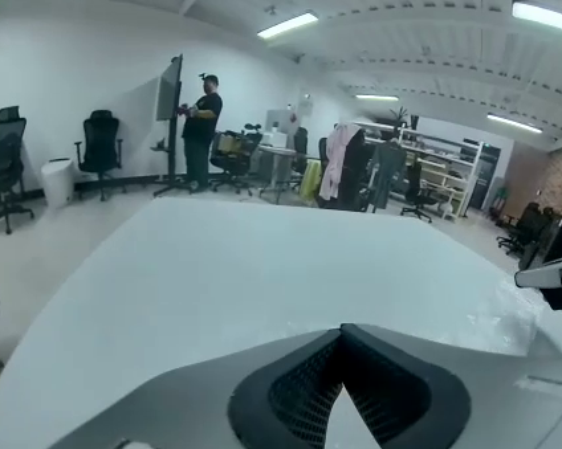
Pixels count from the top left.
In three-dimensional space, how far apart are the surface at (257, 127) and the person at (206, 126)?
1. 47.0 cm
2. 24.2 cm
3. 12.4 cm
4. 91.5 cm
4. 91.5 cm
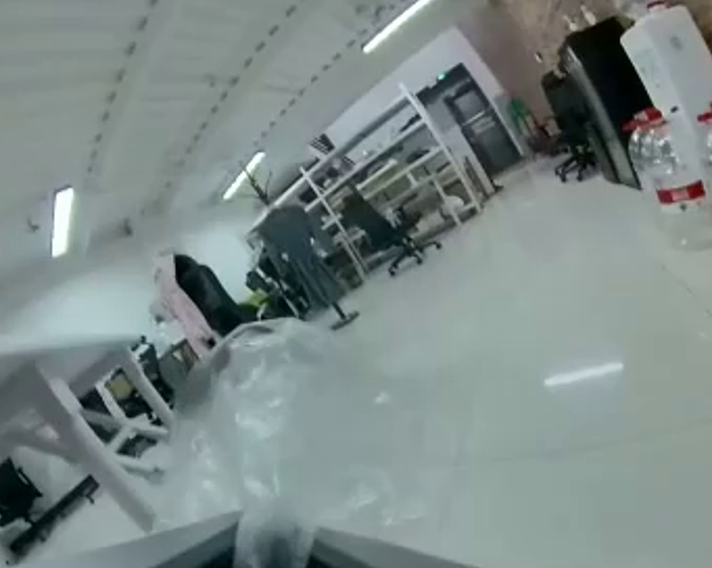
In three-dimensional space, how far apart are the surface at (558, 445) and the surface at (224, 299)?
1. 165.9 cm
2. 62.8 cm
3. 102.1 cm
1. 165.9 cm
